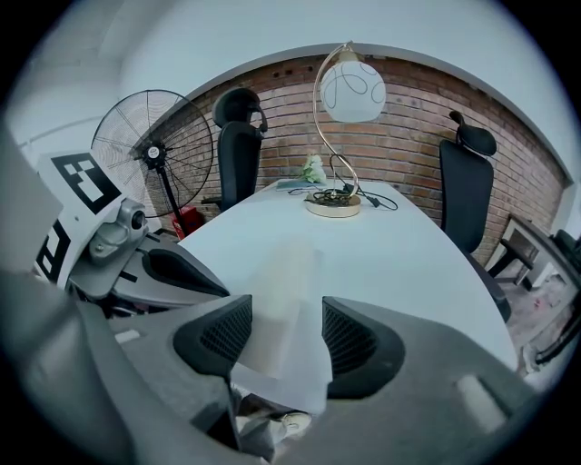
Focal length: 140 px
For this image, determine the depth of point (x=264, y=260). I need it in centimeters. Answer in JSON. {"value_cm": 21.1}
Is point (x=225, y=123) nearer to the point the photo was taken from than point (x=317, y=232)? Answer in JSON. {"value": false}
Point (x=386, y=195) is how far from point (x=317, y=232) in centimeters? Answer in JSON. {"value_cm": 38.4}
Checking: how far is point (x=310, y=236) from my camera right now in centimeters? Answer in JSON. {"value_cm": 25.8}
